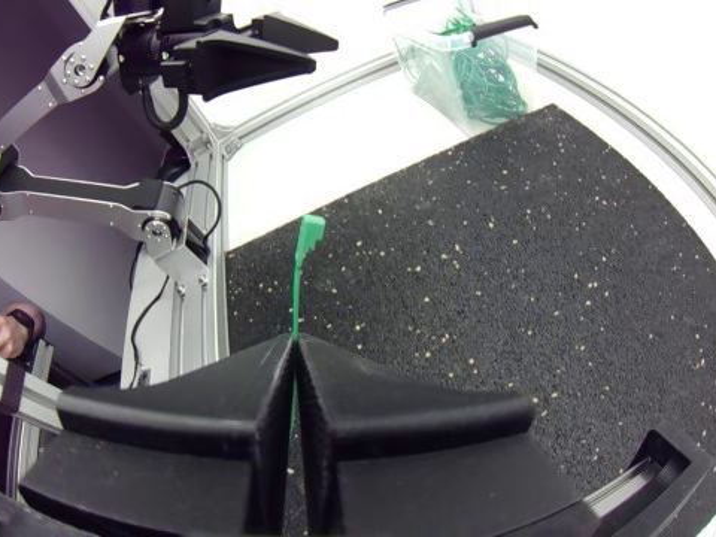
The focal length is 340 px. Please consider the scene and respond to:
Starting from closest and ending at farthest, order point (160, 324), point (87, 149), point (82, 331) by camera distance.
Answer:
point (160, 324) < point (82, 331) < point (87, 149)

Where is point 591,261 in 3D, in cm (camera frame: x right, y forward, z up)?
(25.2, 30.0, 0.3)

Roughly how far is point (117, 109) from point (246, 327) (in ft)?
8.040

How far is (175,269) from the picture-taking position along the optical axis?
0.419 meters

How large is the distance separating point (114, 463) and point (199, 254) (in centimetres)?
45.1

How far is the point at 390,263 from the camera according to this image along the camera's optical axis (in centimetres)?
38.4

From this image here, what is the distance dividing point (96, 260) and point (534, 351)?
179.9cm

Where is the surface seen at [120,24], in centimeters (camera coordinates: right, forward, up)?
(-19.3, 17.8, 21.1)

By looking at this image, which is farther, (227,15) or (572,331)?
(572,331)

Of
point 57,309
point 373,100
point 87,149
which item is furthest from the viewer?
point 87,149

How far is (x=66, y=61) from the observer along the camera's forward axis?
0.183m

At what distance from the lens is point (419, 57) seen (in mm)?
459

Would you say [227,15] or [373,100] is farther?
[373,100]

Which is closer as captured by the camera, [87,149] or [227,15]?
[227,15]

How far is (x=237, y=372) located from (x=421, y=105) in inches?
24.34

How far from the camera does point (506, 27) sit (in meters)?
0.316

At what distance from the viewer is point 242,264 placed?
46.1 centimetres

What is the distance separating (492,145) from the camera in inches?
17.26

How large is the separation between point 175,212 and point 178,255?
0.209ft

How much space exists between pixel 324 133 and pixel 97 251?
1456mm

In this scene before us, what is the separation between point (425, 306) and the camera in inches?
13.41

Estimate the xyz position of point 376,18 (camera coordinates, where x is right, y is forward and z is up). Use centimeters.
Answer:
(6.8, 61.9, 56.1)

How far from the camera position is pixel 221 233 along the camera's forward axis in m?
0.510
